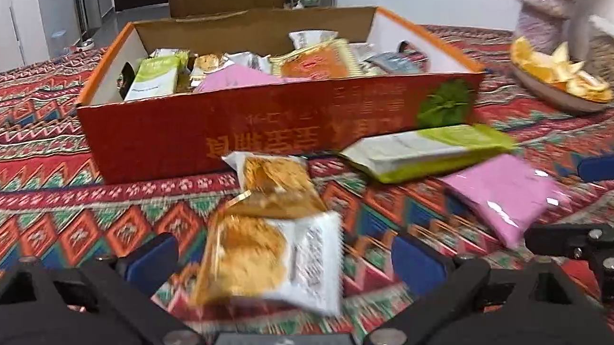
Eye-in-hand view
If detections are sorted by top-left-origin y in descending order, which comes first, the pink packet @ 502,190 or the cookie packet @ 287,260?
=> the cookie packet
Which thirds line could the pink packet @ 502,190 reach without crossing the centre of the frame: right or left?
=> right
Tap the pink packet @ 502,190 on its side nearest the cookie packet @ 287,260. Does it scoot right or left as the camera sees it?
=> right
